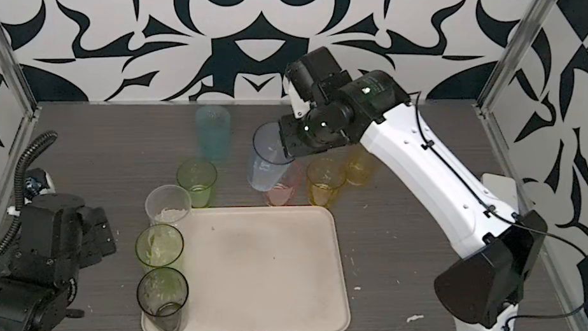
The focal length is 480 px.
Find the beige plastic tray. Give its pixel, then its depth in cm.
(254, 273), 93.6 cm
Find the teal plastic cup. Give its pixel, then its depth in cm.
(212, 123), 108.9 cm
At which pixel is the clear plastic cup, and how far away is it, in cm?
(165, 203), 90.6 cm
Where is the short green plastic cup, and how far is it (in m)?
(198, 177), 1.071 m
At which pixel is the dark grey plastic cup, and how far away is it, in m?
(163, 300), 0.873 m
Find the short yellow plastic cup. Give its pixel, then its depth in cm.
(322, 179), 105.9 cm
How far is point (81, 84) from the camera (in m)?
1.247
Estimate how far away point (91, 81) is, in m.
1.238
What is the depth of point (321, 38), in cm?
114.1
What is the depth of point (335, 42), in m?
1.150
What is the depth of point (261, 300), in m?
0.907
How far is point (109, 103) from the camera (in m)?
1.281
